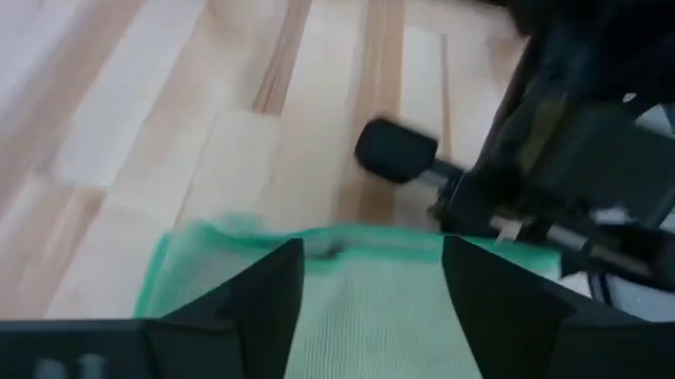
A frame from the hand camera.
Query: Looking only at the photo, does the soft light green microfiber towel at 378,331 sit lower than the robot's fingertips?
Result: yes
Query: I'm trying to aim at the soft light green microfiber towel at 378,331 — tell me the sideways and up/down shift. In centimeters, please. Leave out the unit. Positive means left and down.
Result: -1.1, 8.4
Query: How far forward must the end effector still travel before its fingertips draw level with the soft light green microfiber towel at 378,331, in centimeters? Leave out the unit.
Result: 5.8
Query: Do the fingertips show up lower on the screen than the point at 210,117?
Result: yes
